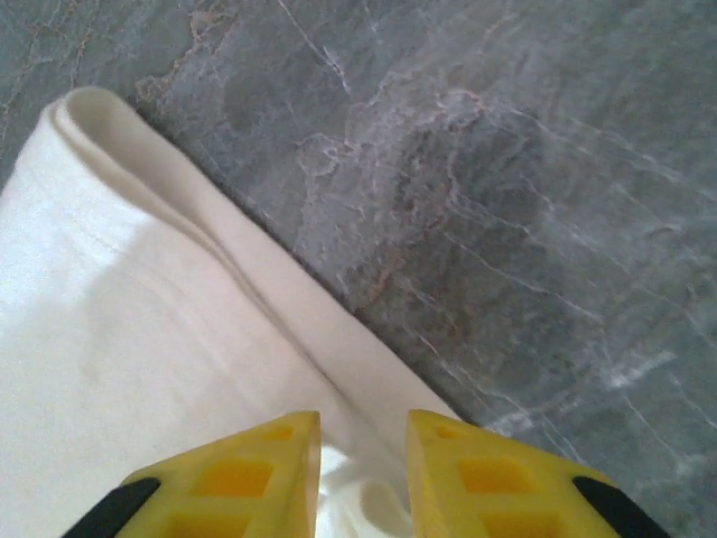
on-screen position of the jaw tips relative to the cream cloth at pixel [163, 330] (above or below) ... Below.
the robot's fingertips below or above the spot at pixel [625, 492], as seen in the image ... Above.
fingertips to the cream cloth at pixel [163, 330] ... 68 millimeters.
